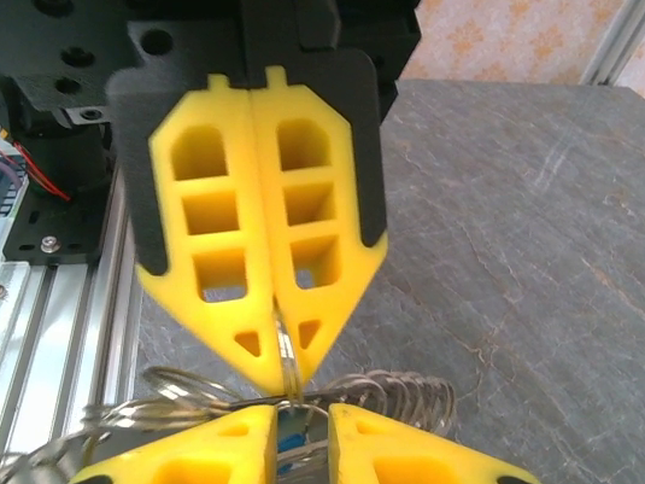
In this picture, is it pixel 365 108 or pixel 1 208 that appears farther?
pixel 1 208

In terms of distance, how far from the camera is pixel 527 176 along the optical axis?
529 mm

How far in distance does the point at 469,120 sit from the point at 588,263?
0.25 m

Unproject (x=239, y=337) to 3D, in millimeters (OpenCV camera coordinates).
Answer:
(-17, 19, 95)

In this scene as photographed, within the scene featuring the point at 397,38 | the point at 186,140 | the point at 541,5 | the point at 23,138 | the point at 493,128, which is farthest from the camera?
the point at 541,5

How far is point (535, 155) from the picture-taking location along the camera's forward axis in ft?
1.86

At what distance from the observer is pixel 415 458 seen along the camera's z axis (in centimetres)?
7.1

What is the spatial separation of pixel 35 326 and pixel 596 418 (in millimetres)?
388

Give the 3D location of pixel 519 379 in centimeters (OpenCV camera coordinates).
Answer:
(13.9, 9.7, 33.7)

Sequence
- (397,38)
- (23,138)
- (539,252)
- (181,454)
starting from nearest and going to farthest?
(181,454)
(397,38)
(23,138)
(539,252)

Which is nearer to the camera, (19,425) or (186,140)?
(186,140)

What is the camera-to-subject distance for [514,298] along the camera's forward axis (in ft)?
1.29

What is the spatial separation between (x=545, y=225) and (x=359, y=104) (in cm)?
43.0

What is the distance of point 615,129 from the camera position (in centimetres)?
64.4

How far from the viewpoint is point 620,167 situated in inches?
22.61

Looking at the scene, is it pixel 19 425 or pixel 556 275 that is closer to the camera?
pixel 19 425

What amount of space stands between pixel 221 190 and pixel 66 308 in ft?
0.97

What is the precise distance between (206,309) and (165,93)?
42mm

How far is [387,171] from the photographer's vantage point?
1.645 ft

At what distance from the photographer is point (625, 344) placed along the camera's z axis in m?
0.37

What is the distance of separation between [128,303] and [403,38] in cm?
28.4

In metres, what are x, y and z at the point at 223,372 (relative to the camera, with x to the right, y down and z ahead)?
(-0.065, 0.086, 0.307)

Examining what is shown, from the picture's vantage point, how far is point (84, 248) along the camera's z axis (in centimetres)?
35.8
